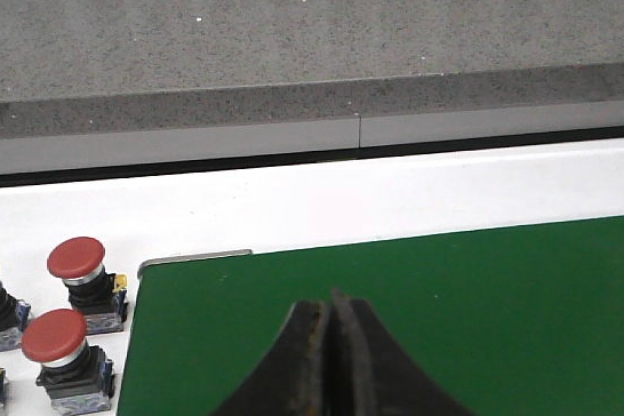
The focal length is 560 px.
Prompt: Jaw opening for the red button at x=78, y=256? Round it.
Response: 0.04 meters

